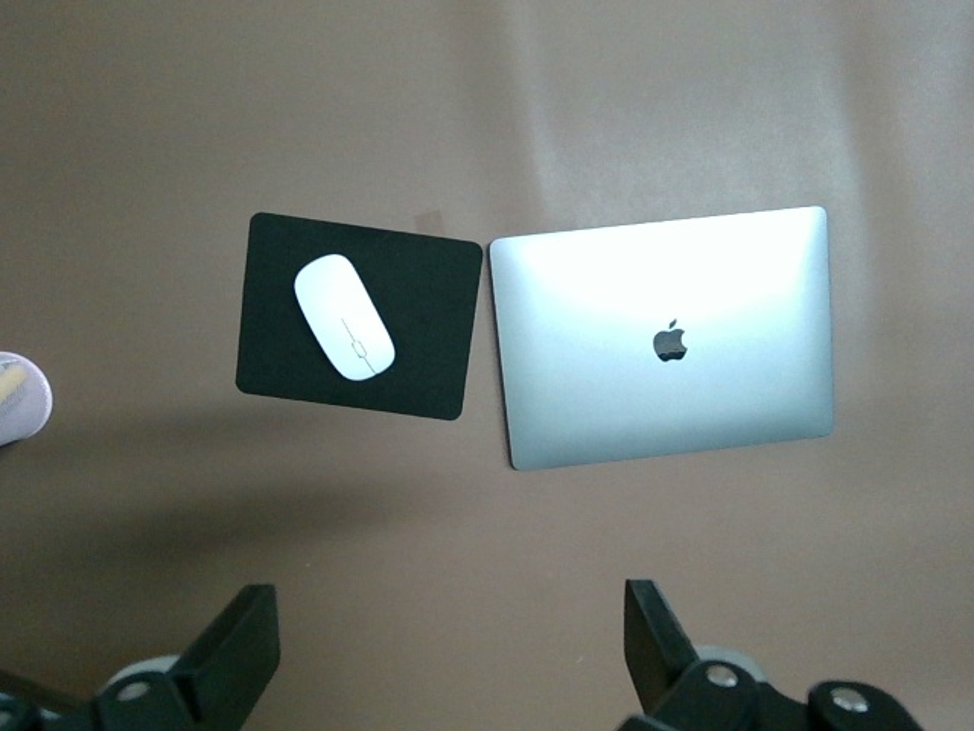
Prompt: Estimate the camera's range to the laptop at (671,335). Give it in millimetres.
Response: 532 mm.

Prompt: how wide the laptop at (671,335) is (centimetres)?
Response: 21 cm.

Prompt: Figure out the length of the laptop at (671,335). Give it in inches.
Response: 12 in.

